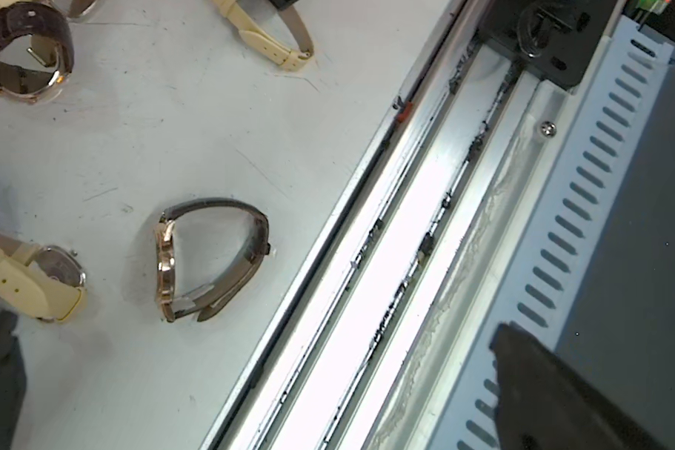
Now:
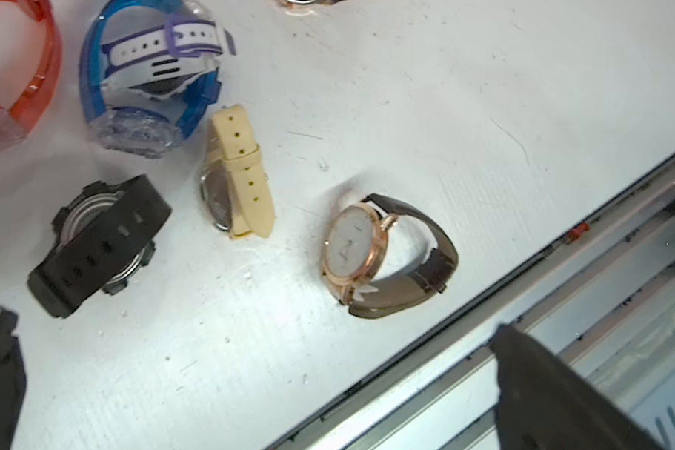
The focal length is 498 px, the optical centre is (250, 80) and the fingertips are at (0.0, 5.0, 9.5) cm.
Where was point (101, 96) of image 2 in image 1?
out of view
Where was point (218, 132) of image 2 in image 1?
out of view
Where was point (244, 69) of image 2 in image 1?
[22, 173]
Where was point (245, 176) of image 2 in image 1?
out of view
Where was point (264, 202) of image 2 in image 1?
[25, 287]
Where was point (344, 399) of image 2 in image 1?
[244, 393]
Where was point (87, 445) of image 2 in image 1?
out of view
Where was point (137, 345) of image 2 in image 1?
out of view
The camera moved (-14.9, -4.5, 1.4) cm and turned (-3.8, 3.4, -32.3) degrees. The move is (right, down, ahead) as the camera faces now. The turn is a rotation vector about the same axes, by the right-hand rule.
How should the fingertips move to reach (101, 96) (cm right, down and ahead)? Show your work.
Match in image 1: out of view, so can't triangulate
Estimated depth ≈ 21.8 cm
Right of the camera = (x - centre x) · depth / focal length = (101 - 250) · 21.8 / 498 = -6.5 cm
Down from the camera = (y - centre y) · depth / focal length = (96 - 80) · 21.8 / 498 = 0.7 cm
From the fingertips = (right, down, depth) - fingertips = (-6.5, 0.7, 21.8) - (0.0, 5.0, 9.5) = (-6.5, -4.3, 12.3) cm
Is that point where the fingertips would close? no
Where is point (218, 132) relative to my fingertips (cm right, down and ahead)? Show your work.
Match in image 1: out of view, so can't triangulate
Estimated depth ≈ 20.2 cm
Right of the camera = (x - centre x) · depth / focal length = (218 - 250) · 20.2 / 498 = -1.3 cm
Down from the camera = (y - centre y) · depth / focal length = (132 - 80) · 20.2 / 498 = 2.1 cm
From the fingertips = (right, down, depth) - fingertips = (-1.3, 2.1, 20.2) - (0.0, 5.0, 9.5) = (-1.3, -2.9, 10.7) cm
Is that point where the fingertips would close? no
